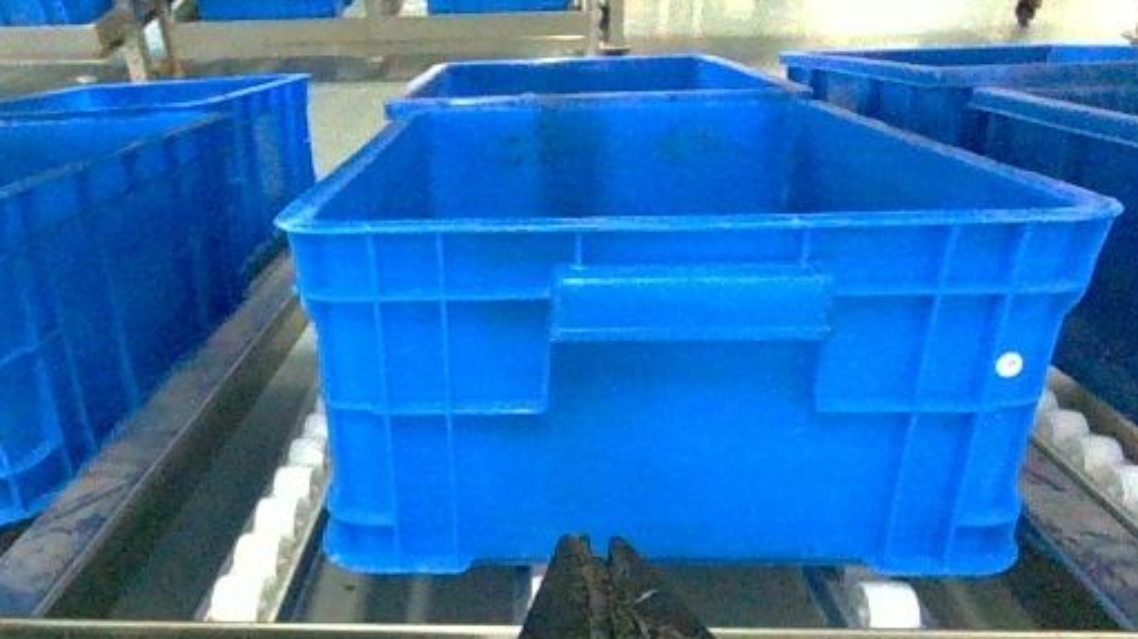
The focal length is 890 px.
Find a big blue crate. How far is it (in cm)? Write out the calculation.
Position in the image: (707, 328)
Opposite edges: (319, 333), (1056, 336)
Size in pixels = √((1056 - 319)² + (336 - 333)²) = 737 px
Actual size ≈ 29.0 cm
Depth = focal length × actual size / size in pixels = 890 × 29.0 / 737 = 35.0 cm
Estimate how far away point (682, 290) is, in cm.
31.9
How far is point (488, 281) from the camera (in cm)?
33.6
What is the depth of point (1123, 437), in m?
0.566
